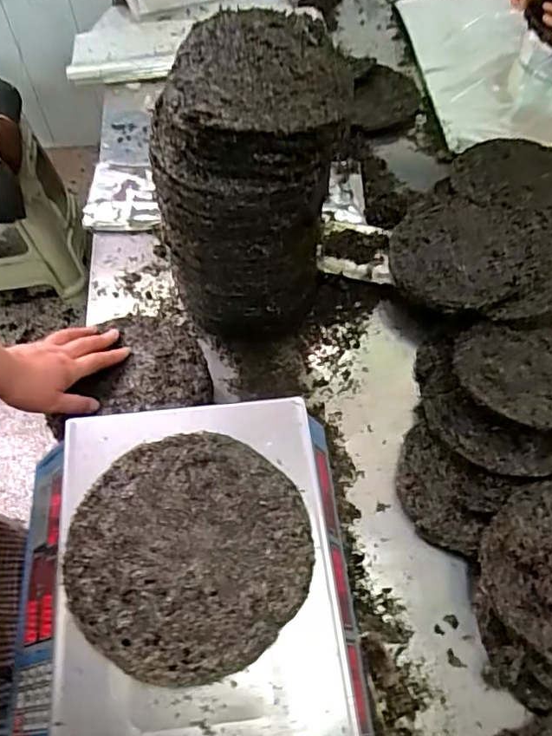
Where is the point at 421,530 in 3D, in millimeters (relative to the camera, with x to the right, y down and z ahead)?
(170, 193, 624)

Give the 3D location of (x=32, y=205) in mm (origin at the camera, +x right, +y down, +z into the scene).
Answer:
(-653, -425, 1484)

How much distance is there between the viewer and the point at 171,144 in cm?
60.7

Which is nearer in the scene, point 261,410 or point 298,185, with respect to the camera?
point 261,410

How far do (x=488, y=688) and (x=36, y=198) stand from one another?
1.497 m

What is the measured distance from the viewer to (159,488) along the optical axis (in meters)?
0.458

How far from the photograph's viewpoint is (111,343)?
2.254 feet

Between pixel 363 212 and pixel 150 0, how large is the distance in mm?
739

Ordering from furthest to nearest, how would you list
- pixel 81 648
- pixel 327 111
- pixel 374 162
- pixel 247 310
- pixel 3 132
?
pixel 3 132, pixel 374 162, pixel 247 310, pixel 327 111, pixel 81 648

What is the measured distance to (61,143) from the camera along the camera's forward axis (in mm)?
2056

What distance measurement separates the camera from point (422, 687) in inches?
21.55

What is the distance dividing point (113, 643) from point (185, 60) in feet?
1.864

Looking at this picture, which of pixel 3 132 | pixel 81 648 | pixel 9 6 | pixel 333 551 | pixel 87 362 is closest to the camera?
pixel 81 648

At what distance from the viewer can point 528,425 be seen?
633 millimetres

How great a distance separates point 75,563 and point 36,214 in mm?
1303

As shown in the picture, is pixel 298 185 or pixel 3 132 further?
pixel 3 132

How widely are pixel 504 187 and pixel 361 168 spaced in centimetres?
23.7

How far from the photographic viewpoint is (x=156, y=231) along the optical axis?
0.917 meters

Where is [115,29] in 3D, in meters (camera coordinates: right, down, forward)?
(-0.330, -0.680, 1.182)

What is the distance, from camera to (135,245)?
908mm

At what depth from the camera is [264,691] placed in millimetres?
386

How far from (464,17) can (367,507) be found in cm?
107.5

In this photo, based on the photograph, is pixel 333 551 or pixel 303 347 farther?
pixel 303 347
